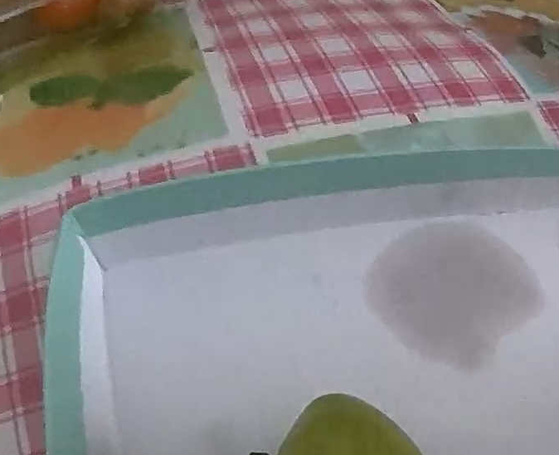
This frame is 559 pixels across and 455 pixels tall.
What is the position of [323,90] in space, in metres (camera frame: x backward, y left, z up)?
(-0.198, -0.016, 0.055)

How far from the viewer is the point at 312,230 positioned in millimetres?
162

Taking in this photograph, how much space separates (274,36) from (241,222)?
112 millimetres

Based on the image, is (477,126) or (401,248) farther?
(477,126)

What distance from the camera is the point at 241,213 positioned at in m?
0.151

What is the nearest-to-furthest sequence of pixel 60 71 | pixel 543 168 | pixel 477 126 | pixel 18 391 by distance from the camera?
pixel 18 391 → pixel 543 168 → pixel 477 126 → pixel 60 71

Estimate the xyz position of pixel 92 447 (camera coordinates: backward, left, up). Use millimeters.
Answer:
(-115, 49, -53)

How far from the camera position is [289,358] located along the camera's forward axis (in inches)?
5.54

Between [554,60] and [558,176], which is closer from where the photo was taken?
[558,176]

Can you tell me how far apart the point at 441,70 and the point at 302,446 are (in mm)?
176

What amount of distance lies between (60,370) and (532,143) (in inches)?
7.35

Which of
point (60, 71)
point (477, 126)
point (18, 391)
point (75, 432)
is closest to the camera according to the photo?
point (75, 432)

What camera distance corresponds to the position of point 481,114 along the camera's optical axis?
0.195 m

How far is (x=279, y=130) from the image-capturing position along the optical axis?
184 millimetres

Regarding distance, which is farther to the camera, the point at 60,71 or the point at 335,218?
the point at 60,71

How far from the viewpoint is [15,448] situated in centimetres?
12.7

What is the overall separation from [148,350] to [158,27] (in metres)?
0.161

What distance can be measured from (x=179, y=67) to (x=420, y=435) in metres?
0.171

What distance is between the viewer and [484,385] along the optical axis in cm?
13.7

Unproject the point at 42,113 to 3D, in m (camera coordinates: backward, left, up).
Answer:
(-0.195, 0.099, 0.051)

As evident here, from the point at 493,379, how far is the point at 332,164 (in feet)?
0.262

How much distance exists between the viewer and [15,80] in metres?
0.210

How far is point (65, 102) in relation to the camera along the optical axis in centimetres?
19.8
